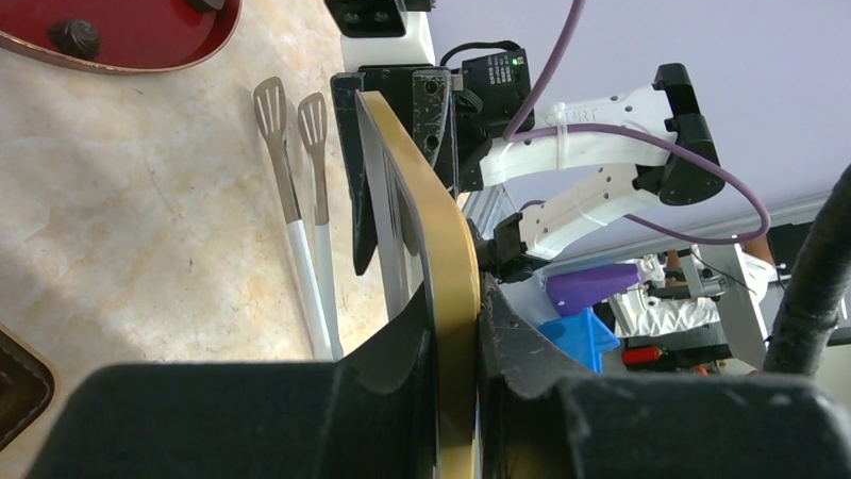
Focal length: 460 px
distance from fingertips to the red tray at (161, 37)	16 in.
the chocolate at (73, 34) lateral offset from jaws	Left by 11 in.
camera range to the chocolate at (73, 34)	12 in.
